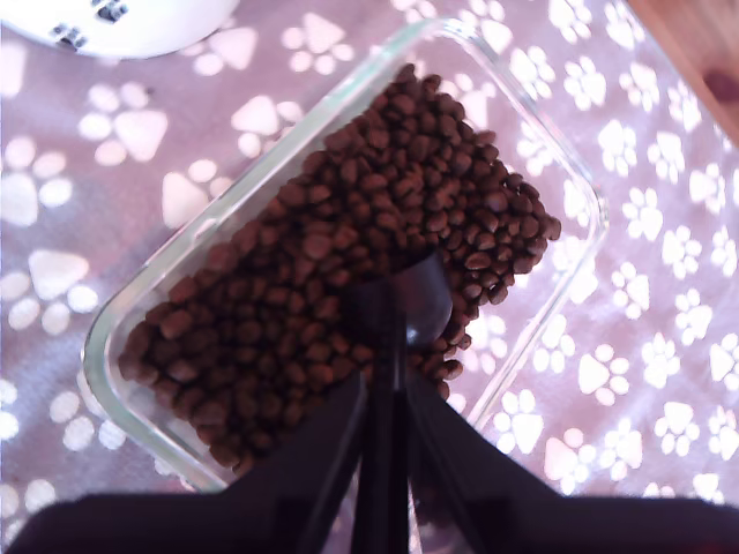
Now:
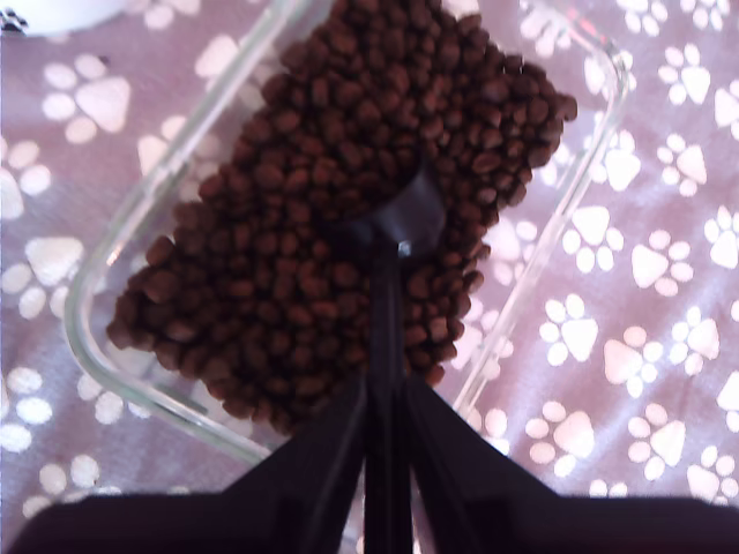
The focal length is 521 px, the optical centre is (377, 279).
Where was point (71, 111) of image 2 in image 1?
[106, 133]
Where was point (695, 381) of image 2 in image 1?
[618, 487]
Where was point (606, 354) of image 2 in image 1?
[547, 450]
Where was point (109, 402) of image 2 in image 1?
[80, 428]
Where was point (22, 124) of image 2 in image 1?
[55, 135]
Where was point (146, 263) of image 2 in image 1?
[166, 301]
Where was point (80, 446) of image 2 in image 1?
[40, 469]
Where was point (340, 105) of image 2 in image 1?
[364, 190]
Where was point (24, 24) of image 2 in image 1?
[81, 42]
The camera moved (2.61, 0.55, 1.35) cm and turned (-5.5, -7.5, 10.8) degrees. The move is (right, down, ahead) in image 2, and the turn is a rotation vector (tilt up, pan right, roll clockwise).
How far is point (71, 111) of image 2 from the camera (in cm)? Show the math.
Same point in image 1: (106, 133)
Lens distortion: small
Corrected for the turn = (106, 133) rotated by (5.5, 7.5, -10.8) degrees = (156, 134)
Shift in x = 156 - 71 = 85 px
Pixels from centre = 156 - 377 = -221 px
Depth = (focal length · move right - pixels from centre · move ahead) / shift = (521 · 2.61 - (-221) · 1.35) / 85 = (1359.81 - (-298.35)) / 85 = 1658.16 / 85 = 19.5 cm
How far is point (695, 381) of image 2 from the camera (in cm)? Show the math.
Same point in image 1: (618, 487)
Lens distortion: small
Corrected for the turn = (618, 487) rotated by (5.5, 7.5, -10.8) degrees = (730, 388)
Shift in x = 730 - 695 = 35 px
Pixels from centre = 730 - 377 = 353 px
Depth = (focal length · move right - pixels from centre · move ahead) / shift = (521 · 2.61 - 353 · 1.35) / 35 = (1359.81 - 476.55) / 35 = 883.26 / 35 = 25.2 cm
